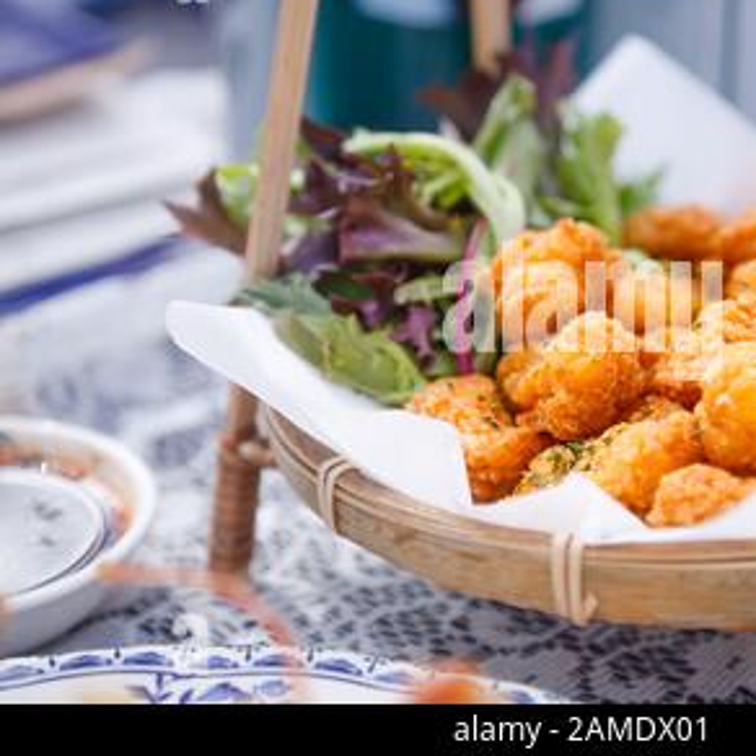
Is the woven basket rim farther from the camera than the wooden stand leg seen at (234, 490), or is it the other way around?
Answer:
the wooden stand leg
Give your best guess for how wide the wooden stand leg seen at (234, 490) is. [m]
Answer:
0.012 m
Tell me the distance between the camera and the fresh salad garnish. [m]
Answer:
0.635 m
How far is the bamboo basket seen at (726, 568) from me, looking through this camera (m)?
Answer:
0.502 m
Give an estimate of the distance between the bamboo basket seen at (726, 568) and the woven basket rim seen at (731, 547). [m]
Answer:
0.005 m
